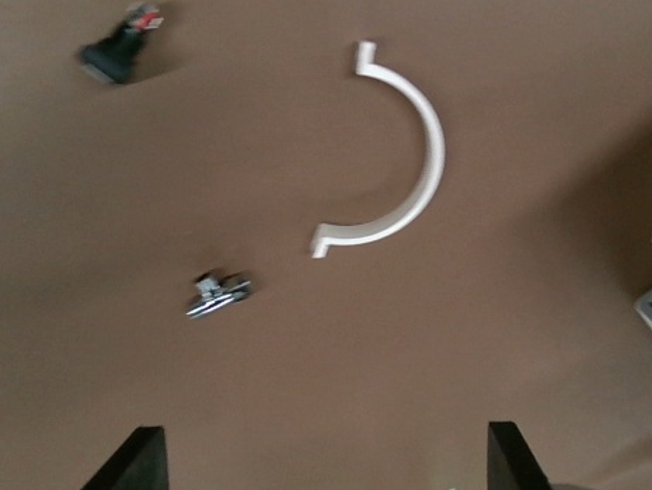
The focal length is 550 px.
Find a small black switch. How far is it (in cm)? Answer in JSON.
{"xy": [124, 48], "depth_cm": 39.7}
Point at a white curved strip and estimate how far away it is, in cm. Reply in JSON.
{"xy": [435, 155], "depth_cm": 48.4}
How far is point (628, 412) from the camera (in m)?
0.671
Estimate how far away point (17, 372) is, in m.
0.530
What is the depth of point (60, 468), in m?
0.586
